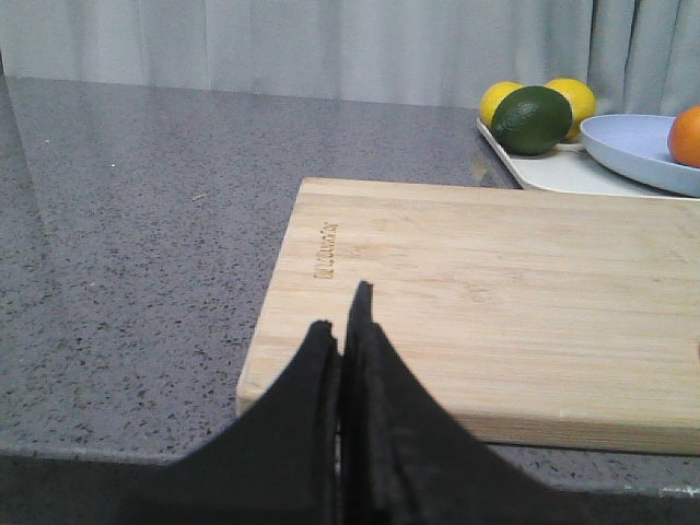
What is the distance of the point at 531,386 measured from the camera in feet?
0.688

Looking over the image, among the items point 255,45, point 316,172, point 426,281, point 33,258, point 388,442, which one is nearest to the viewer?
point 388,442

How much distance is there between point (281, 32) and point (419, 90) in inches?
8.09

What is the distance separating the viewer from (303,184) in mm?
399

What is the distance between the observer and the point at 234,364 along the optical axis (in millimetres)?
236

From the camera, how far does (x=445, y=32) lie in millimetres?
724

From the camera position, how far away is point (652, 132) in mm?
602

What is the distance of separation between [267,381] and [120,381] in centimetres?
6.7

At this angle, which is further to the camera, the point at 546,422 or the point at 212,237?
the point at 212,237

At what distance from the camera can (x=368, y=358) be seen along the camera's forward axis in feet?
0.330

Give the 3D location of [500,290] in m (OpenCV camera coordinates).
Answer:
(0.076, 0.027, 0.275)

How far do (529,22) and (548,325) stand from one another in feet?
1.943

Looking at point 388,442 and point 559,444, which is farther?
point 559,444

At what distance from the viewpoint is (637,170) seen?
46.1cm

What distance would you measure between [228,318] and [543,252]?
0.184 metres

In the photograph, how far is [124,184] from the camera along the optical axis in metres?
0.426

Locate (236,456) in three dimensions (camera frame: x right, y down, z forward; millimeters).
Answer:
(-14, 27, 67)

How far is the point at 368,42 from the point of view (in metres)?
0.734

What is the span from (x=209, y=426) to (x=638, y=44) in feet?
2.483

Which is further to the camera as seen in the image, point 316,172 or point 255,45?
point 255,45

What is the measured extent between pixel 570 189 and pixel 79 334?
38.9cm

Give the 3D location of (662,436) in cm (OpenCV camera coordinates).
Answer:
(11.4, 7.3, 19.8)

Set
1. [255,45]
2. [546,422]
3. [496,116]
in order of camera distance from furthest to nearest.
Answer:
1. [255,45]
2. [496,116]
3. [546,422]
